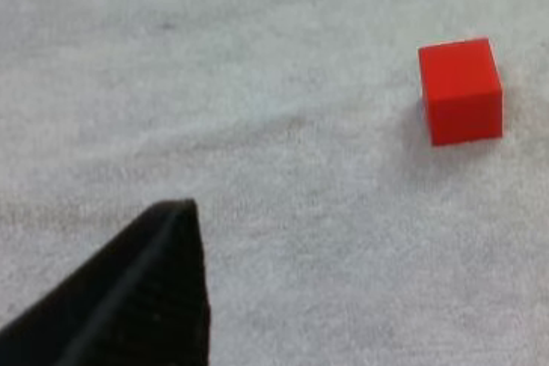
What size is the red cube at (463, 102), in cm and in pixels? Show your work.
Real span ≈ 5.4 cm
Edge pixels: (454, 42), (470, 140)
Span in the image = sqrt((470 - 454)^2 + (140 - 42)^2) = 99 px
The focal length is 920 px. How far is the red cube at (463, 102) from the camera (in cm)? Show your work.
Depth = focal length * real span / span in the image = 920 * 5.4 / 99 = 50.2 cm
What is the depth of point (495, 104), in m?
0.48
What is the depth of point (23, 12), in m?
0.61
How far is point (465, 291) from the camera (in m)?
0.44
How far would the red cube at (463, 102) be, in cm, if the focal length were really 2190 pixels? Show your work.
Depth = focal length * real span / span in the image = 2190 * 5.4 / 99 = 119.5 cm
